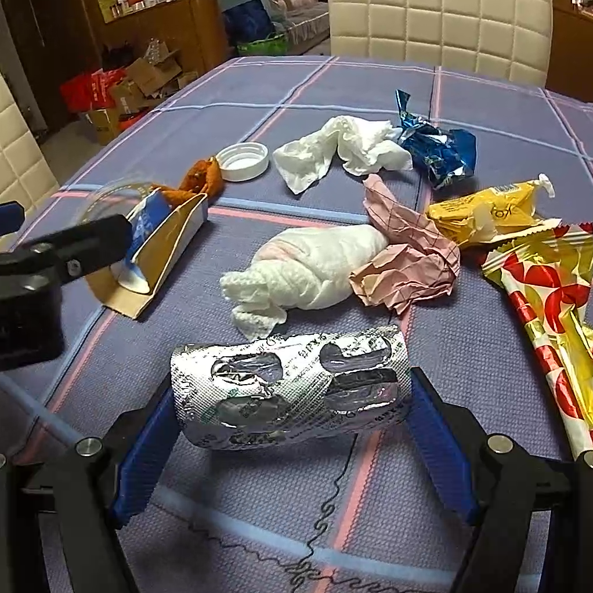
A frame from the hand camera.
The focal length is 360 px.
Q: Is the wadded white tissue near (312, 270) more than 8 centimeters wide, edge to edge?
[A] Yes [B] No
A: B
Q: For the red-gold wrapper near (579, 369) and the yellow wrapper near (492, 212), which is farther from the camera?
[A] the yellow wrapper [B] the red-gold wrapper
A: A
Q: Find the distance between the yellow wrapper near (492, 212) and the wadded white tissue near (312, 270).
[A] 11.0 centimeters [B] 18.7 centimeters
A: A
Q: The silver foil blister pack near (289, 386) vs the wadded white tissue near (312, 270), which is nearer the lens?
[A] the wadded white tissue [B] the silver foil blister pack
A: B
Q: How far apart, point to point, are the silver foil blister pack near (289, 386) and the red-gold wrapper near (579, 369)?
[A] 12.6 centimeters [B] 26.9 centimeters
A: A
